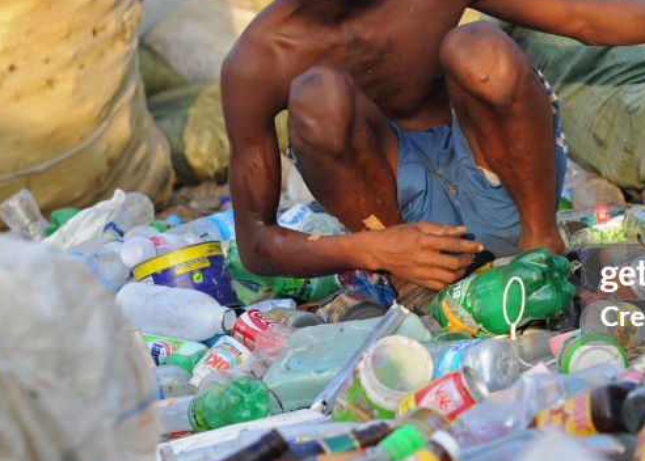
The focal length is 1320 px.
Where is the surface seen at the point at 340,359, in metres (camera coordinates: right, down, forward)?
(0.04, 0.25, 2.60)

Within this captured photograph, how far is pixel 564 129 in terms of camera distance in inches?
154

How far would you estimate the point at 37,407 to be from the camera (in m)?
1.35

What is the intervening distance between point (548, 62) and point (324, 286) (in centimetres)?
108

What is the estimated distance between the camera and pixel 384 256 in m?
2.77

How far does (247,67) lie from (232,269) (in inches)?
28.9

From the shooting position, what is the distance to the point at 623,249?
8.67ft

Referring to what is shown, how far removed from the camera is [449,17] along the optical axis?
3079 millimetres

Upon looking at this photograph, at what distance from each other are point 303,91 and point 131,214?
4.90 feet

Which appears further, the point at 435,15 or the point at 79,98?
the point at 79,98

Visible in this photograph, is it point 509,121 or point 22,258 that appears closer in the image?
point 22,258

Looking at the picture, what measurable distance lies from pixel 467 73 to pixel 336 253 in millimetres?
474

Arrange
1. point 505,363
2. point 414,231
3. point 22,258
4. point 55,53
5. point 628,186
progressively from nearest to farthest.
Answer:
point 22,258 → point 505,363 → point 414,231 → point 628,186 → point 55,53

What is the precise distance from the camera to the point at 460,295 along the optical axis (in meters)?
2.60

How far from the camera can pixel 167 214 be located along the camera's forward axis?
4.77 metres

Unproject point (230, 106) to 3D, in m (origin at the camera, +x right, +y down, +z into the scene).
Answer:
(-0.21, -0.28, 3.05)

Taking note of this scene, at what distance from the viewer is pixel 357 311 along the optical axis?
117 inches

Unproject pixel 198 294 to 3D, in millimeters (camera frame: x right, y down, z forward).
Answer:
(-293, 150, 3224)

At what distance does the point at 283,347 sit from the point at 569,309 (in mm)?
583

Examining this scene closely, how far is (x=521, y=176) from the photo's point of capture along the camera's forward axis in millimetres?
2916

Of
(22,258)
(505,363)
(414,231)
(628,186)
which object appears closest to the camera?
(22,258)

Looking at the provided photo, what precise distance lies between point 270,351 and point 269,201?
410 millimetres

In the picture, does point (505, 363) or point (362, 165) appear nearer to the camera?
point (505, 363)
